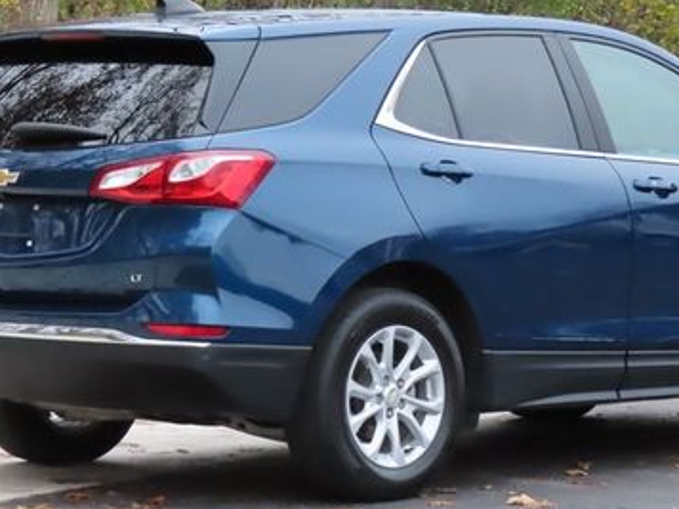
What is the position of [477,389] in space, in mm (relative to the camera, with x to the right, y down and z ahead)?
(528, 517, 13491)

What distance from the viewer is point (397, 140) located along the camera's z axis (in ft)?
43.0

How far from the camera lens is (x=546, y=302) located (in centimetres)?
1371

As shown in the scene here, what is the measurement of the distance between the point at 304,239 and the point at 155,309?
597 millimetres

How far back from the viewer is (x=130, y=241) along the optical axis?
12.4 metres

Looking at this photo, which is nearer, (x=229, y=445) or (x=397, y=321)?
(x=397, y=321)

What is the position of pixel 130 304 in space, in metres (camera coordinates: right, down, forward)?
(-0.73, 0.17, 12.35)

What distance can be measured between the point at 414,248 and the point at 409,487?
34.9 inches

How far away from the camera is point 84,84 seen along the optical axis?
13072mm

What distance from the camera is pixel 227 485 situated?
45.5 feet

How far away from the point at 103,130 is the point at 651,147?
2854mm

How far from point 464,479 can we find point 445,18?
6.08 ft

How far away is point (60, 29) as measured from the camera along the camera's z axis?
43.8ft

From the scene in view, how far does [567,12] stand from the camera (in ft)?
134

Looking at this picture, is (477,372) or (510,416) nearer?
(477,372)

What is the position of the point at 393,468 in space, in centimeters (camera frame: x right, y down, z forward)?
(20, 78, 1298)

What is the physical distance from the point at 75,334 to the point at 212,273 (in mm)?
558

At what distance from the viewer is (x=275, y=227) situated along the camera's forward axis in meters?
12.4

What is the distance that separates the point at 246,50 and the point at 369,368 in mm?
1242

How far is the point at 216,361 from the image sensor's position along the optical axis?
12236 millimetres
